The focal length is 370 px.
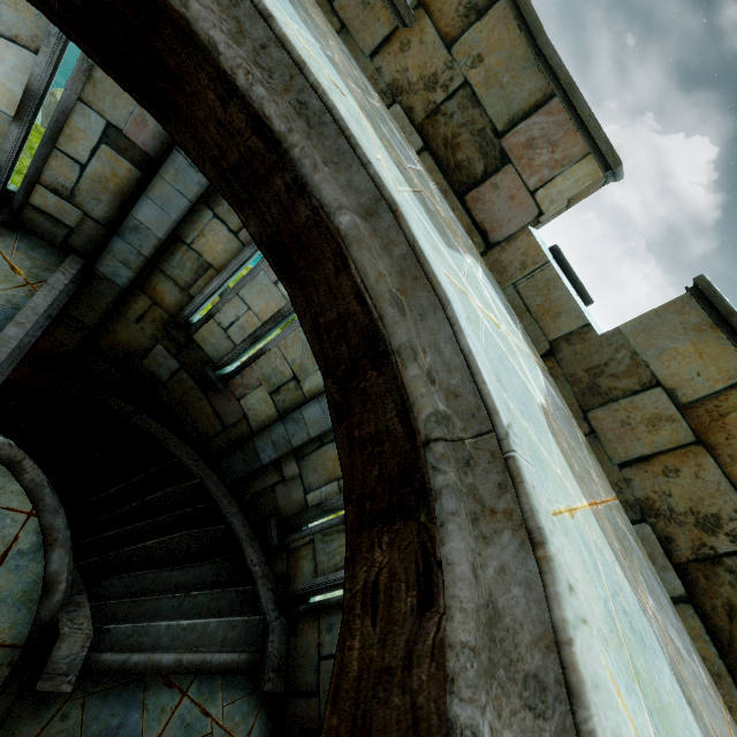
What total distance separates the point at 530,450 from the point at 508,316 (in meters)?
2.05

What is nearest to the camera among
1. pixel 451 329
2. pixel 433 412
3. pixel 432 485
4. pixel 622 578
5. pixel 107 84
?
pixel 432 485

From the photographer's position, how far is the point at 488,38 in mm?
3400

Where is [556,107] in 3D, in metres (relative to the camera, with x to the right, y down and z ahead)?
(1.76, -2.44, 3.45)

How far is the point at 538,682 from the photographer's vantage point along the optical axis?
0.77 meters

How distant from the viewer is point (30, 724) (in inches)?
118

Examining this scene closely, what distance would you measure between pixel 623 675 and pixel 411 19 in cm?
473

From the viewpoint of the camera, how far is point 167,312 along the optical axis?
573cm

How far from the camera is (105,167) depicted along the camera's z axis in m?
4.38

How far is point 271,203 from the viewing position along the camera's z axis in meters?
1.72

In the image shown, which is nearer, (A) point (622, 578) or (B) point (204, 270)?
(A) point (622, 578)

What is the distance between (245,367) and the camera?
5750 millimetres

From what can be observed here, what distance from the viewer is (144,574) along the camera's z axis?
14.5 ft

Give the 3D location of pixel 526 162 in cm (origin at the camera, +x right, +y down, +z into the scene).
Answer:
(157, -204, 366)

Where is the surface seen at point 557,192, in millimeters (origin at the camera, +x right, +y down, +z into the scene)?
(1870, -1733, 3637)

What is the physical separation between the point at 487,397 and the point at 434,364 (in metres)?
0.24

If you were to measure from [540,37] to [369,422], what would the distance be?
3958 millimetres

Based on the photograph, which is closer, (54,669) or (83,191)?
(54,669)

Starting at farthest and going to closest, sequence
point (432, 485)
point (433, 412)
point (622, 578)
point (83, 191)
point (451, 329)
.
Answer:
point (83, 191), point (622, 578), point (451, 329), point (433, 412), point (432, 485)

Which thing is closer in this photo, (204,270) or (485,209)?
(485,209)

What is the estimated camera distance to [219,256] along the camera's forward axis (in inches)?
200

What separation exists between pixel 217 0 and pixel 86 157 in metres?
4.05

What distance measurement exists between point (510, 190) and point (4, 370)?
19.0 ft
